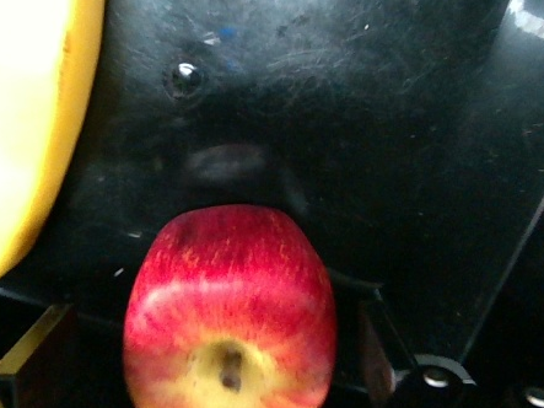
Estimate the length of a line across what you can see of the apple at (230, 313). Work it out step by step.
Actual span ≈ 5.8 cm
Edges: (127, 313), (334, 313)
Apparent span = 334 − 127 = 207 px
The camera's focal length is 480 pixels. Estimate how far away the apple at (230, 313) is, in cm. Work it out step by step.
Depth = focal length × actual span / apparent span = 480 × 5.8 / 207 = 13.4 cm
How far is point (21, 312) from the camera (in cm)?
18.9
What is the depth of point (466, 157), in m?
0.18
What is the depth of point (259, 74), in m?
0.17
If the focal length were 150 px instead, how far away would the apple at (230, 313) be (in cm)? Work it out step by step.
Depth = focal length × actual span / apparent span = 150 × 5.8 / 207 = 4.2 cm
